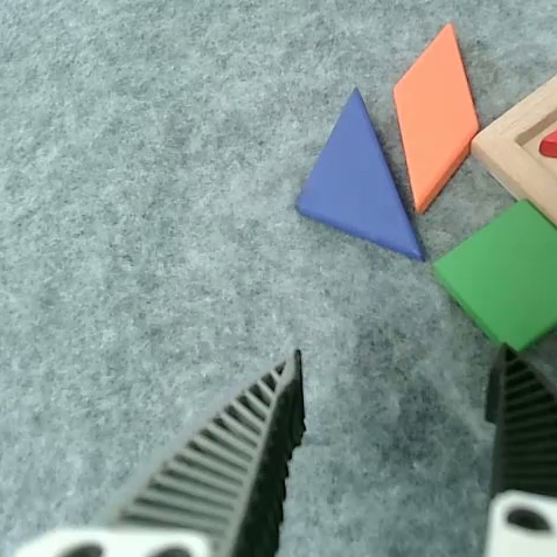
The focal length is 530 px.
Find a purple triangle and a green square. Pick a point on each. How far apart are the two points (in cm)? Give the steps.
Purple triangle: at (360, 182), depth ~ 17.3 cm
Green square: at (522, 274), depth ~ 15.3 cm
Difference across the image ~ 5.6 cm
Depth difference = 17.3 - 15.3 = 2.0 cm
Distance = sqrt(difference across the image**2 + depth difference**2) = sqrt(5.6**2 + 2.0**2) = 5.9 cm
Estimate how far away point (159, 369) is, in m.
0.175
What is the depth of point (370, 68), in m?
0.200
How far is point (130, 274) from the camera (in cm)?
18.9
